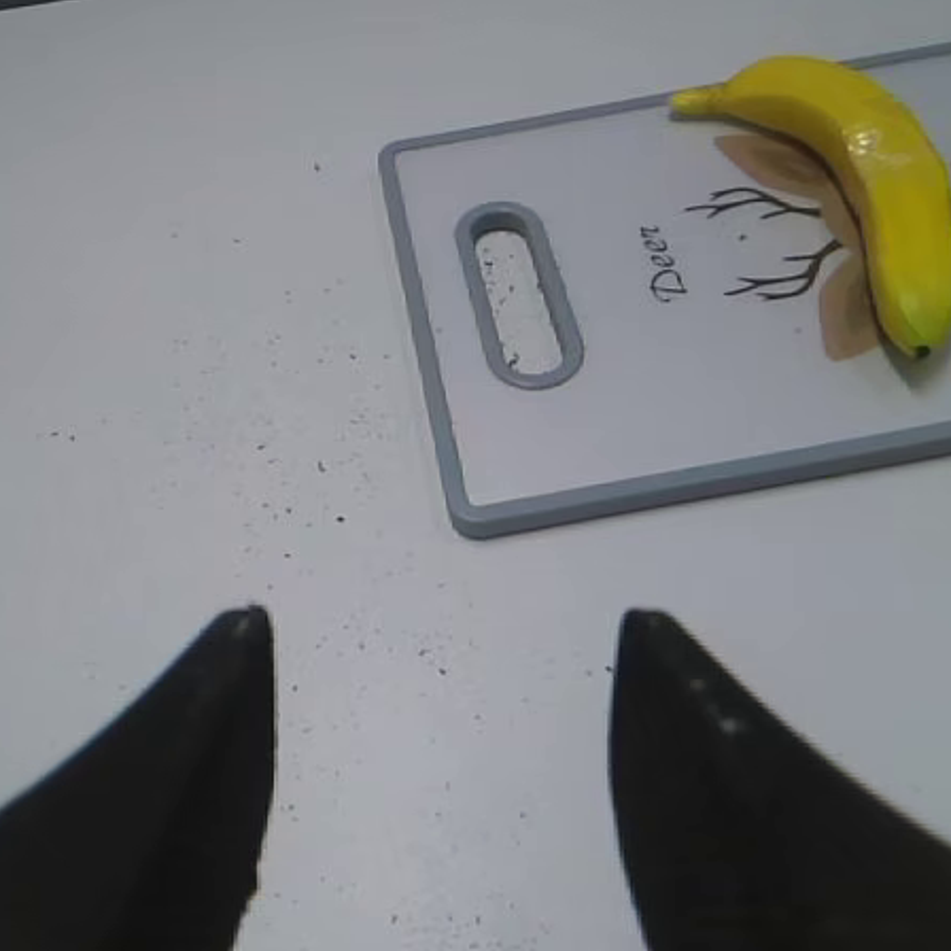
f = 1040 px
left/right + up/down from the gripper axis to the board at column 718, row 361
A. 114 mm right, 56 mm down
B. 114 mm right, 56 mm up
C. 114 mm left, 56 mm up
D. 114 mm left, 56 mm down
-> A.
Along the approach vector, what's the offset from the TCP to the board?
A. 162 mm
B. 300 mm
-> B.
